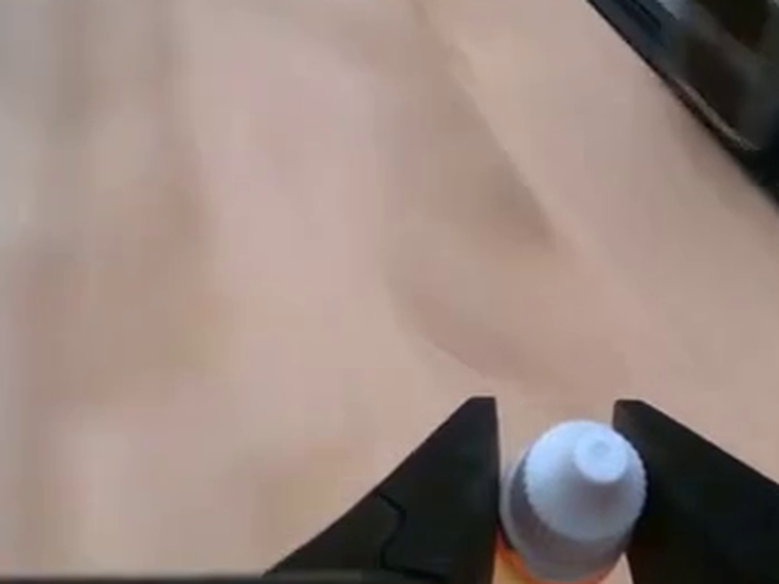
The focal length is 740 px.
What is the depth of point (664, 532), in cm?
8.1
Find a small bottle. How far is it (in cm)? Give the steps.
Position in the image: (573, 487)
Edge pixels: (503, 488), (626, 542)
Size in the image = √((626 - 503)² + (542 - 488)²) = 134 px
True size ≈ 1.6 cm
Distance = focal length · true size / size in the image = 740 · 1.6 / 134 = 8.8 cm
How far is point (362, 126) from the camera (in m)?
0.253
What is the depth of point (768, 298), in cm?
18.7
